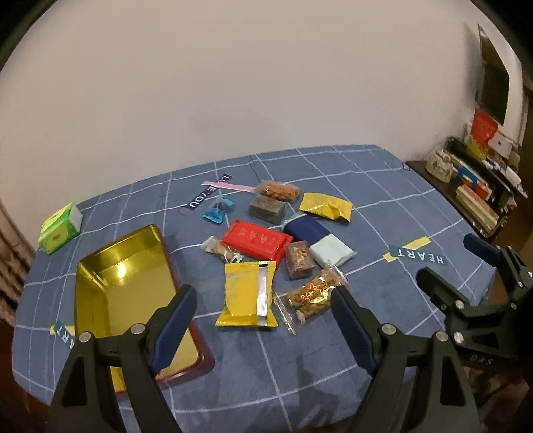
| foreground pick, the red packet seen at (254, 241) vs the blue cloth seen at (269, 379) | blue cloth |
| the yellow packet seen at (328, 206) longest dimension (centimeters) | 9.6 |
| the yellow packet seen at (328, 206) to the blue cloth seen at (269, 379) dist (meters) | 0.288 |
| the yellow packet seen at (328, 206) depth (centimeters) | 35.1 |
